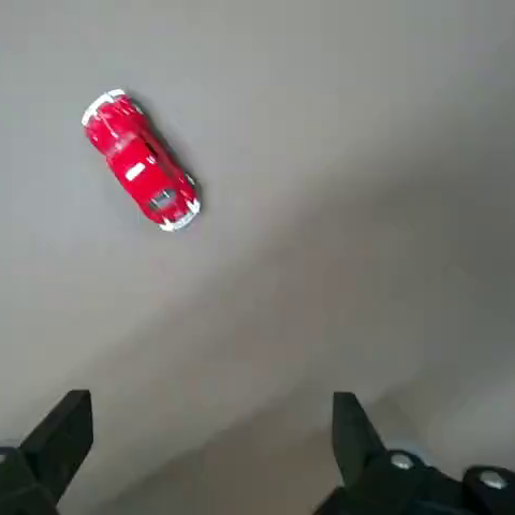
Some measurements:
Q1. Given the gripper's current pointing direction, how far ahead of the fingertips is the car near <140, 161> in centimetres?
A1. roughly 16.8cm

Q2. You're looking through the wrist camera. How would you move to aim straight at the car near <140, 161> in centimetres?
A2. 6.7cm left / 10.6cm up

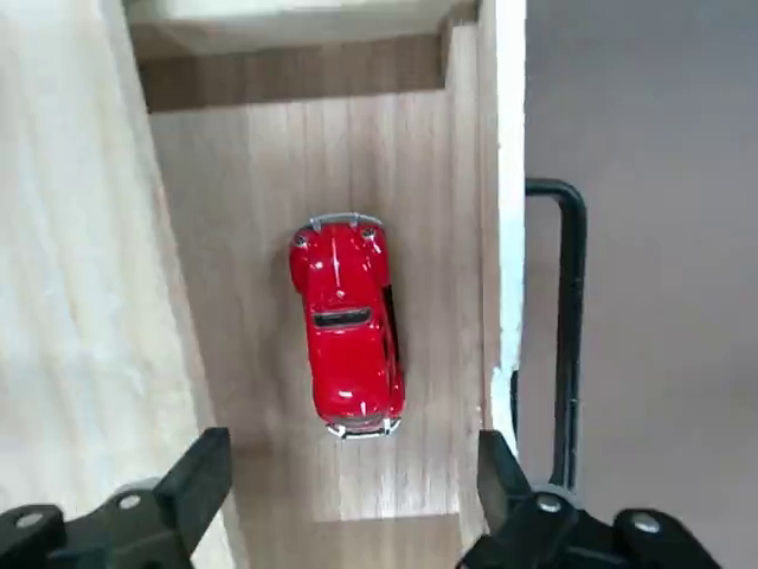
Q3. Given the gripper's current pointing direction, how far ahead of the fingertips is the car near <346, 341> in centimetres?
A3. roughly 5.3cm

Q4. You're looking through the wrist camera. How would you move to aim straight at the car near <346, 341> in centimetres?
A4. 0.8cm left / 2.1cm up

